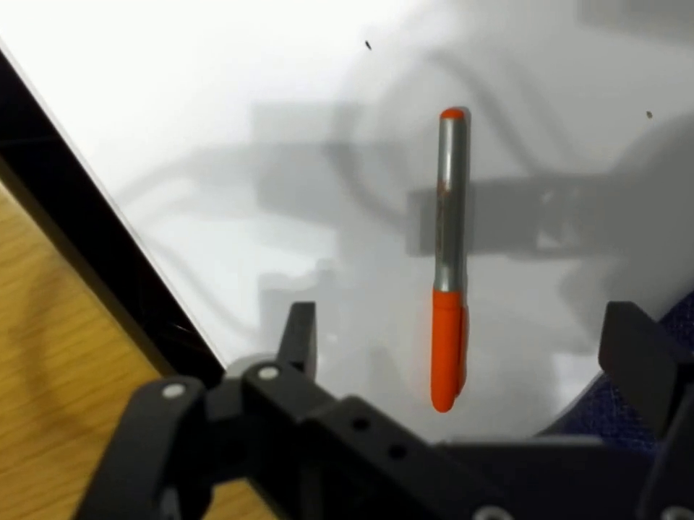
Give the depth of pixel (606, 383) relative to the camera.
0.250 meters
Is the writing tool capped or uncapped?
Capped
What's the camera's distance to pixel (108, 352)?
0.244 meters
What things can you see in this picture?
An orange and silver pen on a white surface, black gripper parts, a wood-grain surface and a bit of dark blue fabric.
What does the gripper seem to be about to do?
Pick up a pen
